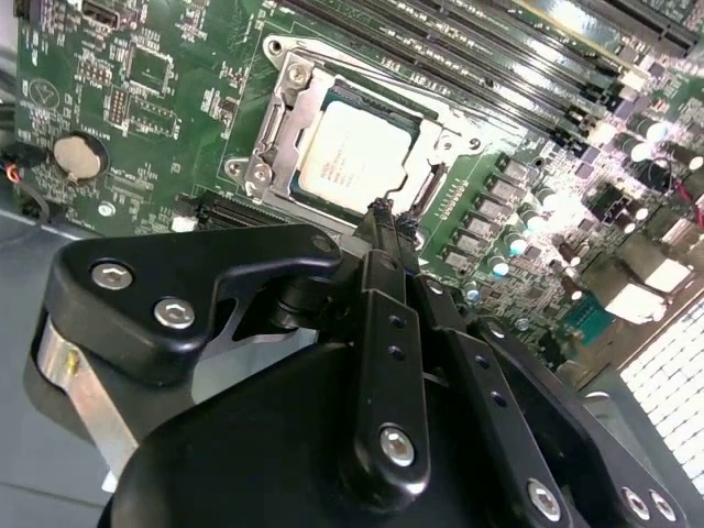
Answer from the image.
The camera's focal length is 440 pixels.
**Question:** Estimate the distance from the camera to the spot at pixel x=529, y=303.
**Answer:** 9.5 inches

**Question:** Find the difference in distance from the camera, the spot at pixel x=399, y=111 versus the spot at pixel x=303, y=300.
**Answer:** 3.0 inches

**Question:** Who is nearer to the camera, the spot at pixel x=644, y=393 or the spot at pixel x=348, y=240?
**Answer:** the spot at pixel x=348, y=240

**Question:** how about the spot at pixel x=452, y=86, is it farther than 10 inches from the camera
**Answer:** nope

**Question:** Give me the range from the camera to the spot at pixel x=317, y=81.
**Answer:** 6.9 inches

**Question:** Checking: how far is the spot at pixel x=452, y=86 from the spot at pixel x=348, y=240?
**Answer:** 3.5 inches

